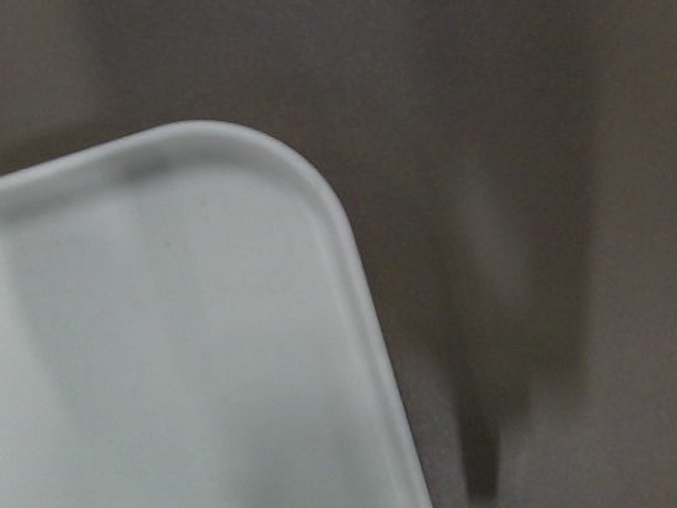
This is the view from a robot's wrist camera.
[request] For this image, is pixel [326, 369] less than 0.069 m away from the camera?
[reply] nope
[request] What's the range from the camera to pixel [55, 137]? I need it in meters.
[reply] About 0.149 m.
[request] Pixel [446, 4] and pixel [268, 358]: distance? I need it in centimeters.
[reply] About 9.7 cm apart.
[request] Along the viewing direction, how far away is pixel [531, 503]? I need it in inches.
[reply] Roughly 6.8 in from the viewpoint.
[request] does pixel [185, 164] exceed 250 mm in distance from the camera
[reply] nope
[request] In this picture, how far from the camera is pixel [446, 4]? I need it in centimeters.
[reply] The depth is 14.2 cm.
